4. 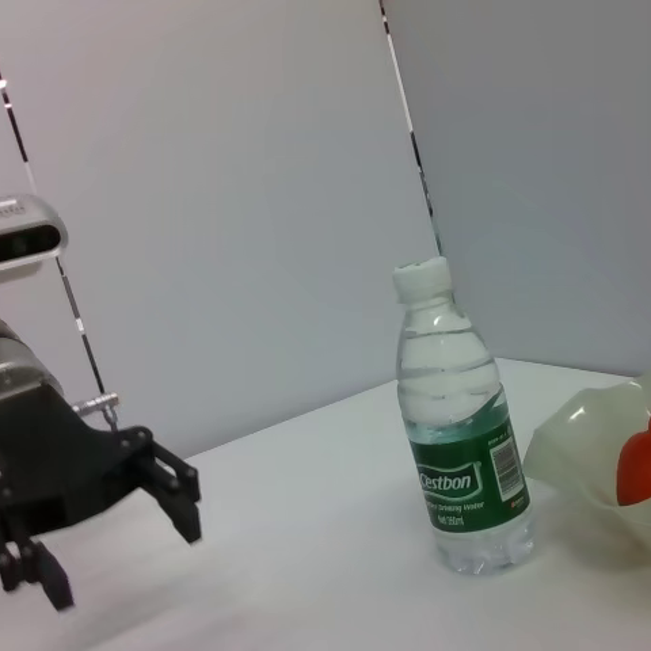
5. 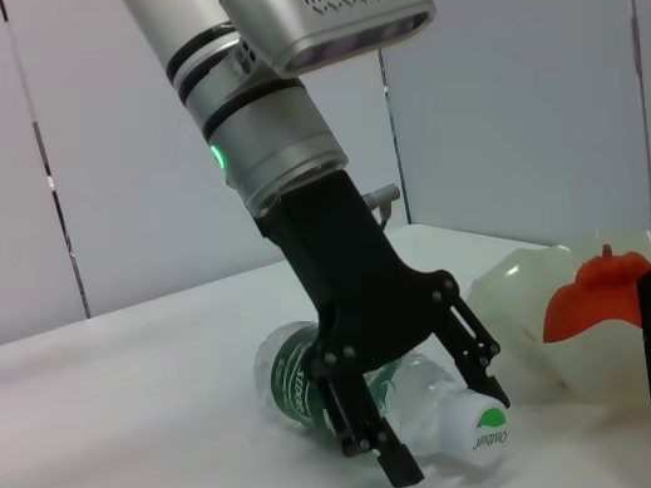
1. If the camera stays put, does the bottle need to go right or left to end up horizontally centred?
Left.
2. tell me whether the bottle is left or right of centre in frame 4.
Right.
